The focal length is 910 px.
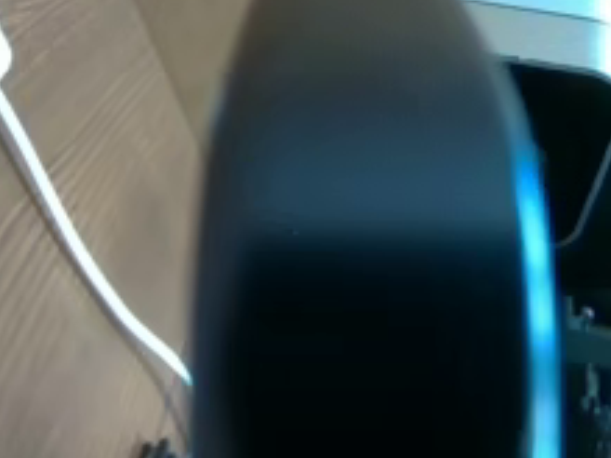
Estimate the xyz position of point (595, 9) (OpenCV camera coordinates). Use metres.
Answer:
(0.042, -0.031, 0.128)

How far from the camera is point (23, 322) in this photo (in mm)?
569

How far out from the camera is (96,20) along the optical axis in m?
0.81

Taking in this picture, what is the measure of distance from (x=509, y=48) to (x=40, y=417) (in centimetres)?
49.3

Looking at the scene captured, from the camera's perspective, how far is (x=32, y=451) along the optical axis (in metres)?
0.54

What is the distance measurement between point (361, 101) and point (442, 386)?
0.053ft

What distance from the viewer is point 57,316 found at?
0.61 meters

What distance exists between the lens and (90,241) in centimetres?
68.5

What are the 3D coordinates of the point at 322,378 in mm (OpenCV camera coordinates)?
(1, 7, 42)

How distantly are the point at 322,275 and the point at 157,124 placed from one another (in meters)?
0.87

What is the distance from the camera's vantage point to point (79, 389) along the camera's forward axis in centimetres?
60.8

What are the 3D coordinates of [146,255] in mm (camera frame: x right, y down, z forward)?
(-133, 22, 774)

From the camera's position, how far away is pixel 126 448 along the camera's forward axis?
647 millimetres

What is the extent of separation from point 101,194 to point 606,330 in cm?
59.6

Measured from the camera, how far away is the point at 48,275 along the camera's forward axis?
615mm

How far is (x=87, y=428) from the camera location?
0.61m
